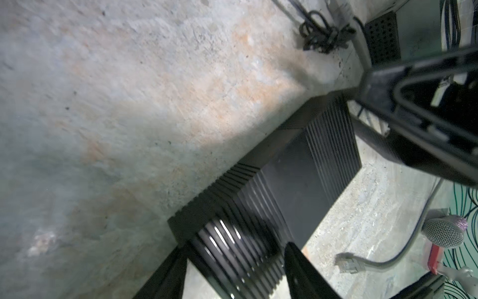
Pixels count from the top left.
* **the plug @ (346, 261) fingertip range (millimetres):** 161
